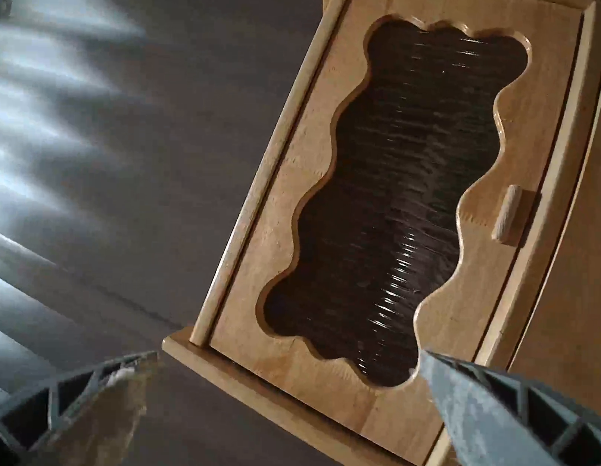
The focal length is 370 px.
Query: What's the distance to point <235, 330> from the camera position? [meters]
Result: 0.301
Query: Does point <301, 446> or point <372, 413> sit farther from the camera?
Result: point <301, 446>
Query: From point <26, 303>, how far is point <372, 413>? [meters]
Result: 1.421
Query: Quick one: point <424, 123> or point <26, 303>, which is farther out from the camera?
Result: point <26, 303>
